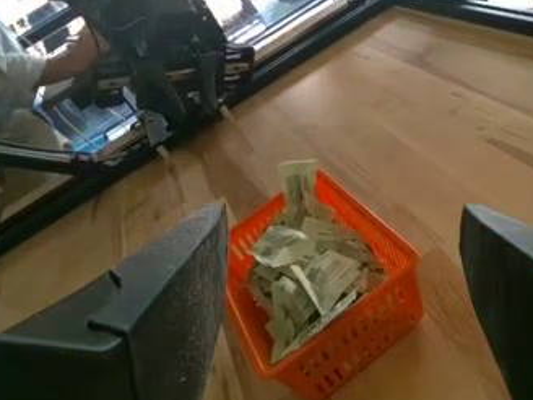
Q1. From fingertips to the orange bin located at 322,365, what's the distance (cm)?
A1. roughly 22.8 cm

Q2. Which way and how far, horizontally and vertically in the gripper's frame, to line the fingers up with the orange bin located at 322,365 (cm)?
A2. 0.1 cm to the right and 17.7 cm down

